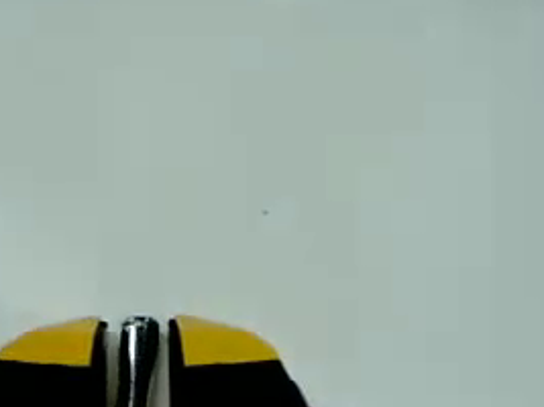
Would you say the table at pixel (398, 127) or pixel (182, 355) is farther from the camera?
table at pixel (398, 127)

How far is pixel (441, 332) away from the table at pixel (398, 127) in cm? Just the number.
9.7

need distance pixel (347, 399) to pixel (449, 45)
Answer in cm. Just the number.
21.6

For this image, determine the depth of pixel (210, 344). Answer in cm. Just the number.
9.9

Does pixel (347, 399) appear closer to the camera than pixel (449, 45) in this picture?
yes

